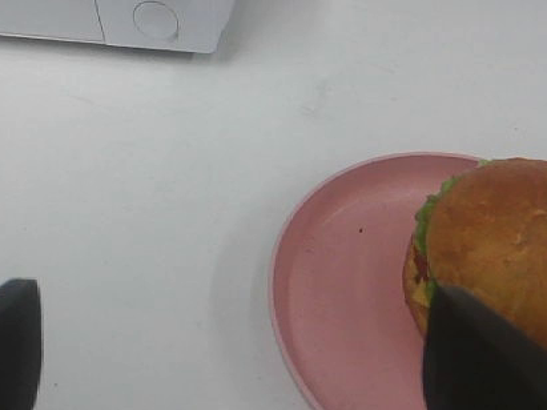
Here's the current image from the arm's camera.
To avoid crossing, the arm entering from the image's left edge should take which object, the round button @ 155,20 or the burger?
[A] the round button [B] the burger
[A] the round button
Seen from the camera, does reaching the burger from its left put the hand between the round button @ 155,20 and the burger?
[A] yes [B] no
[A] yes
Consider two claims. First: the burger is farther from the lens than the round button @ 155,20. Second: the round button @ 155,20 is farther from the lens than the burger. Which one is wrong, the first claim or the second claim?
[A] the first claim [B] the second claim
[A] the first claim
